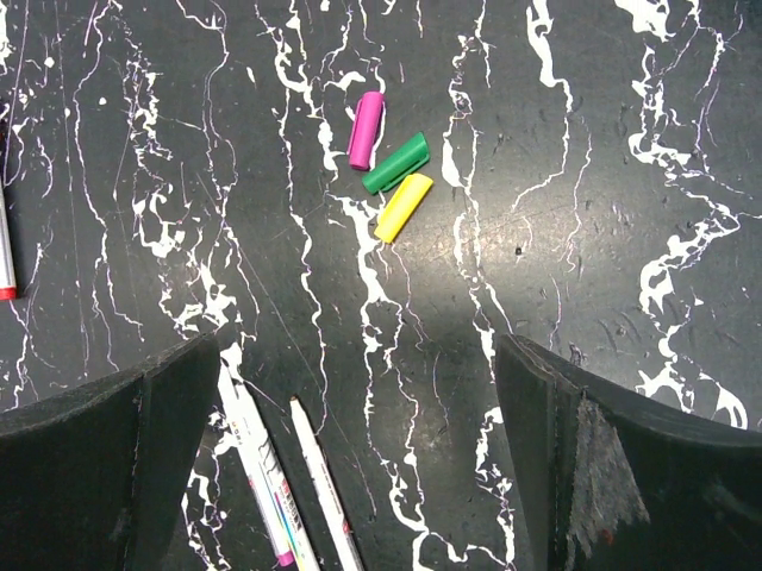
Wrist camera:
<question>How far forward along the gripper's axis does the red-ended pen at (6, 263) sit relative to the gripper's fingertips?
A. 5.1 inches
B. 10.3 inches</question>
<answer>A.</answer>
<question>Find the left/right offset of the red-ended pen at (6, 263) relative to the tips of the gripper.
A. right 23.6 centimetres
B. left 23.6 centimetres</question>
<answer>B.</answer>
